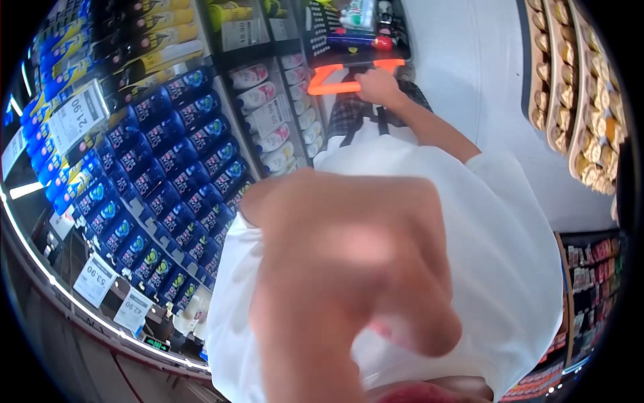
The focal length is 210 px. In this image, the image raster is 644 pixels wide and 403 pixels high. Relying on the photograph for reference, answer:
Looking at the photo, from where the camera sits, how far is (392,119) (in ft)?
1.615

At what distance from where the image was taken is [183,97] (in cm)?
52.2

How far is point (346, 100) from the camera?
67.3 centimetres

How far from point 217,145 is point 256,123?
10.50 inches

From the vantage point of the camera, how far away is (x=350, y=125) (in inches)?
23.57

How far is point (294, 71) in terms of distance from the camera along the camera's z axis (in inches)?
40.17

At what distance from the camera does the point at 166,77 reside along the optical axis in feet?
1.584

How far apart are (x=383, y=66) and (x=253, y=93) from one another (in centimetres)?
54.2

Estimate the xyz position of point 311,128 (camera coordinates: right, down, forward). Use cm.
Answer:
(-3.3, -38.4, 127.0)

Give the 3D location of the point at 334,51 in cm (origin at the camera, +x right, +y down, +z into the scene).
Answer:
(8.0, -61.4, 77.4)

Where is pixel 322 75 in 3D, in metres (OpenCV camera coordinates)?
(0.021, -0.359, 0.584)

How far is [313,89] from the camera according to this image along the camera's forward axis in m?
0.533

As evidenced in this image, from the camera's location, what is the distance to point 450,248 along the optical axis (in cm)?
15.7

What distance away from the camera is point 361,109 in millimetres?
628
